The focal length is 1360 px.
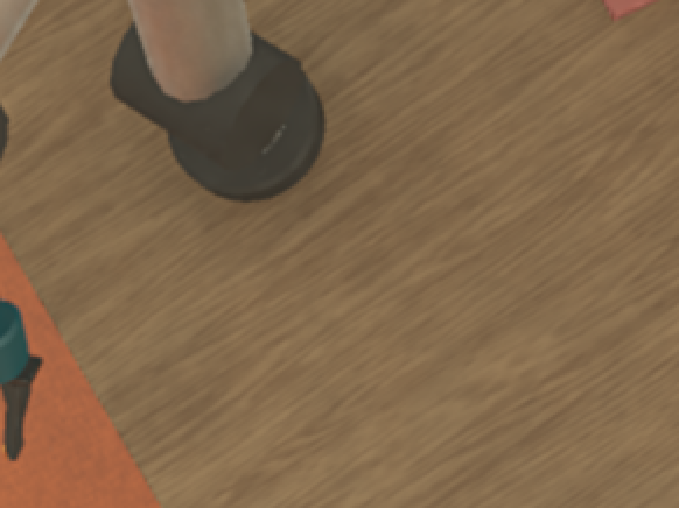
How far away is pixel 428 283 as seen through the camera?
971 millimetres

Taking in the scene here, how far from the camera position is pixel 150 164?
1.02 metres

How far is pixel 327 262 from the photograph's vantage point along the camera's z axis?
0.99 metres

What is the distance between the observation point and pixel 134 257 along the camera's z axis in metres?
1.01

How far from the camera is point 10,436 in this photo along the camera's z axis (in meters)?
0.88

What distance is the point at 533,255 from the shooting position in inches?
37.86

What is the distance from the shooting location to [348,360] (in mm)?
972

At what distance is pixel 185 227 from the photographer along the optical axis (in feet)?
3.32
